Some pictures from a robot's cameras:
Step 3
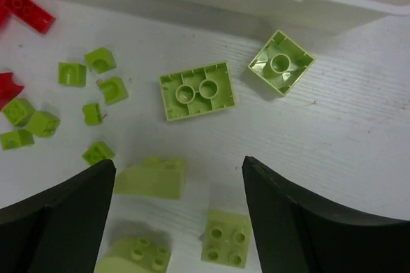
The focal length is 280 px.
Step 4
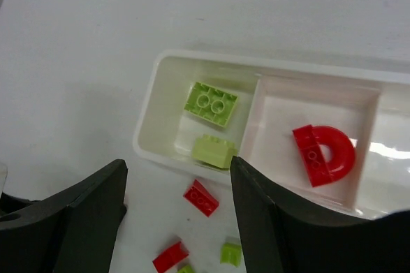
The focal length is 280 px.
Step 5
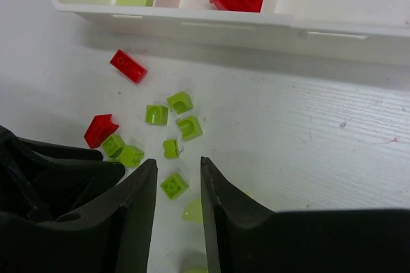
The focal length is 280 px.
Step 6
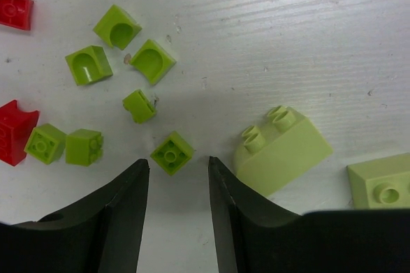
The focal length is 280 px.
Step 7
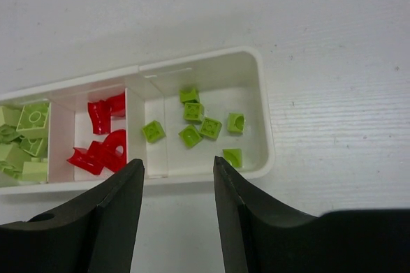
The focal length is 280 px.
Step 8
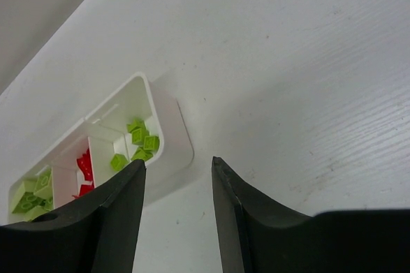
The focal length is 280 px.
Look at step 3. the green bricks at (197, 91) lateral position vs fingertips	1.2 centimeters right.
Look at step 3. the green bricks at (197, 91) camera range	18.7 centimeters.
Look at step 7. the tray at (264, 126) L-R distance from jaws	5.9 centimeters right.
